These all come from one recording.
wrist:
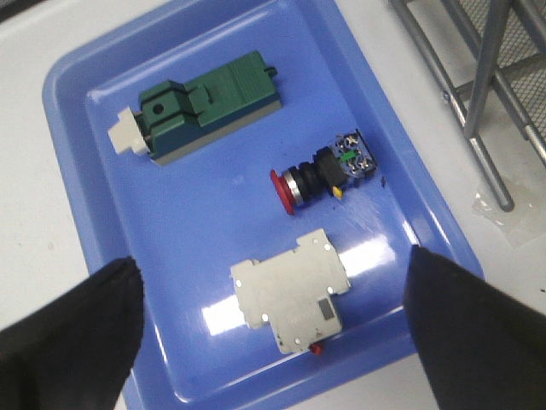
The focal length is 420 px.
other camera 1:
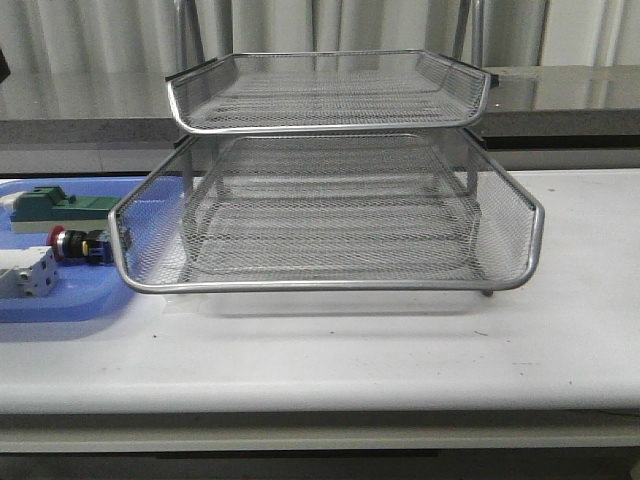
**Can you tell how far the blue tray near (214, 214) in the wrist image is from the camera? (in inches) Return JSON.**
{"estimate_in": 14}

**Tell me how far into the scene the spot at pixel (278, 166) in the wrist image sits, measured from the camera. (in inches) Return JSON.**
{"estimate_in": 14}

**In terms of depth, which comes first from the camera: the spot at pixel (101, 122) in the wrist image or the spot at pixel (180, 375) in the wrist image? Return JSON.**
{"estimate": "spot at pixel (180, 375) in the wrist image"}

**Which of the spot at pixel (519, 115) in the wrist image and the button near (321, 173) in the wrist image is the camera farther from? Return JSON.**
{"estimate": "button near (321, 173) in the wrist image"}

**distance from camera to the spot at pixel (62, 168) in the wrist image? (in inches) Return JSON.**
{"estimate_in": 14}

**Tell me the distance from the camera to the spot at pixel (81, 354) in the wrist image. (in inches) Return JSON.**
{"estimate_in": 3}

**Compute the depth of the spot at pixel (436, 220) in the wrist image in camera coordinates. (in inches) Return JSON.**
{"estimate_in": 11}

